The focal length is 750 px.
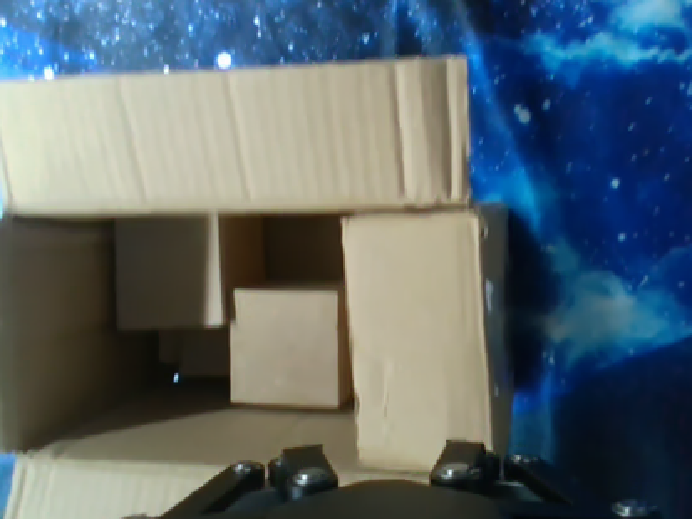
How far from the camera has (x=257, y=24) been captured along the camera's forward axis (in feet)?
1.465

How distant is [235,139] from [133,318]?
0.147 meters

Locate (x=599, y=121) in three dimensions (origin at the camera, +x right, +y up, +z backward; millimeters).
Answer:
(136, 74, -398)

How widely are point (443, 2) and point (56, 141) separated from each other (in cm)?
21.9

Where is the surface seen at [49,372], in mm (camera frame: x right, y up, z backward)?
(-135, -52, -360)

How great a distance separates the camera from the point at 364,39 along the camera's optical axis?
0.431 m

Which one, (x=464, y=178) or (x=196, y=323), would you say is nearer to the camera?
(x=464, y=178)

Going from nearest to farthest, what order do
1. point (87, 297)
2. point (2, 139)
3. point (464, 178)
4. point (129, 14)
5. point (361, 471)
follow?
point (464, 178) → point (361, 471) → point (2, 139) → point (87, 297) → point (129, 14)

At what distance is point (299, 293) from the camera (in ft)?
1.258

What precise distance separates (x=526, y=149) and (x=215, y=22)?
0.199 m

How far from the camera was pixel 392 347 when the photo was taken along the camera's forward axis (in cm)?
29.6

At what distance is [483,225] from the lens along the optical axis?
0.923 ft

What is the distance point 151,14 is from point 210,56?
46 mm

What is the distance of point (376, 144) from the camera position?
280 millimetres

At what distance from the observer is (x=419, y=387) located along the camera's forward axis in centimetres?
29.3

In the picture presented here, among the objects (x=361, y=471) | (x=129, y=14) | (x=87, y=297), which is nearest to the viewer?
(x=361, y=471)

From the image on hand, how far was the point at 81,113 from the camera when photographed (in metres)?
0.306

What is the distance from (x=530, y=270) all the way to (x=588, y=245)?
0.112ft

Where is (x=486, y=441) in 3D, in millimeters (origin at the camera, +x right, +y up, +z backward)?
(53, -69, -286)

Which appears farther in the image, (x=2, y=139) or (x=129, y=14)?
(x=129, y=14)

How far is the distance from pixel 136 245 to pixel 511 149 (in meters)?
0.205

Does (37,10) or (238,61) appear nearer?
(238,61)

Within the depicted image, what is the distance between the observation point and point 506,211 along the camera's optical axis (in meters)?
0.398
